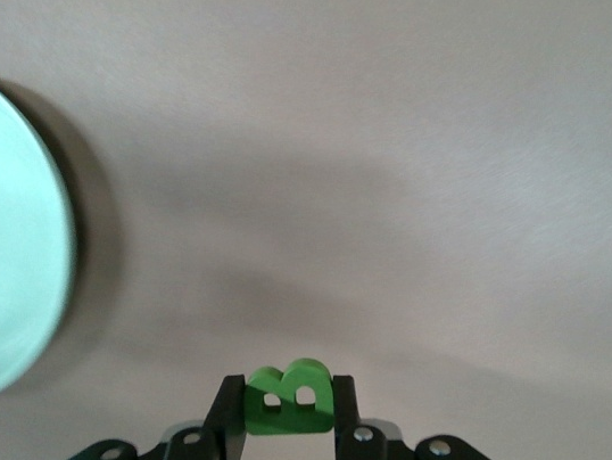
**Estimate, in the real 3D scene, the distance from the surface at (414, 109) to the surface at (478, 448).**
187 mm

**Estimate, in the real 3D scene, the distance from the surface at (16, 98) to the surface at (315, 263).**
196 mm

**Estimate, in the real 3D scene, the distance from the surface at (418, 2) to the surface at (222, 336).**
206 mm

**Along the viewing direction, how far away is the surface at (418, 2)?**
219 mm

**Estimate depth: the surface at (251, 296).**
247 mm

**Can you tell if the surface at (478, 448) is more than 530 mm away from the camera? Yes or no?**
no

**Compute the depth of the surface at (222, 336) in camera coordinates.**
252 mm

